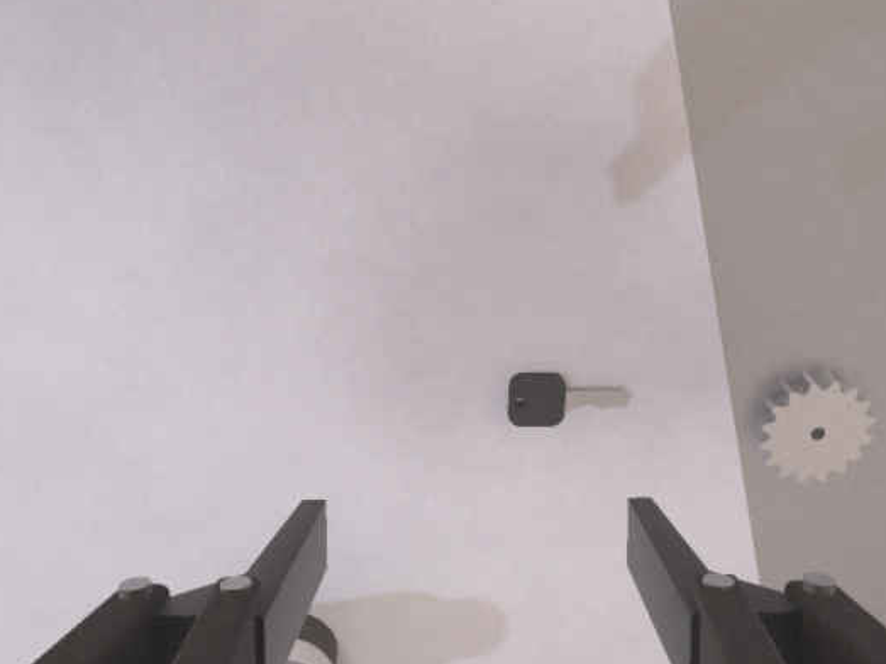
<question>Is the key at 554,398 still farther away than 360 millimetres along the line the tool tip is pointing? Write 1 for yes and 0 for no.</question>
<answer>0</answer>
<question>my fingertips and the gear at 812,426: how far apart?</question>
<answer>20.3 centimetres</answer>
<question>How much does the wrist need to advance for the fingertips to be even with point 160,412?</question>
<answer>14.1 centimetres</answer>
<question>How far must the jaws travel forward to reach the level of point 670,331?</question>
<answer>14.4 centimetres</answer>
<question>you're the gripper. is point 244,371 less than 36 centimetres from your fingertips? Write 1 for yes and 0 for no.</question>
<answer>1</answer>
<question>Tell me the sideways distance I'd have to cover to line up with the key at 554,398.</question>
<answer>Right 3.1 centimetres</answer>
